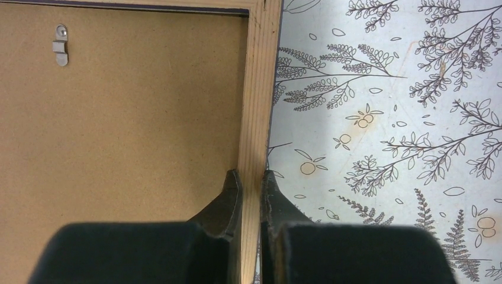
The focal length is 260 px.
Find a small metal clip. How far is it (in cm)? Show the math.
Pixel: (61, 32)
Opposite edges: (60, 24), (60, 65)
Span in the image = 65 − 24 = 41 px
Actual span ≈ 2.3 cm
Depth = focal length × actual span / span in the image = 260 × 2.3 / 41 = 14.6 cm
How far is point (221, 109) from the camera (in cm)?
14.5
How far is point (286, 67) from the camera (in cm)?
14.2
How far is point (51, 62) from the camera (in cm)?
15.2
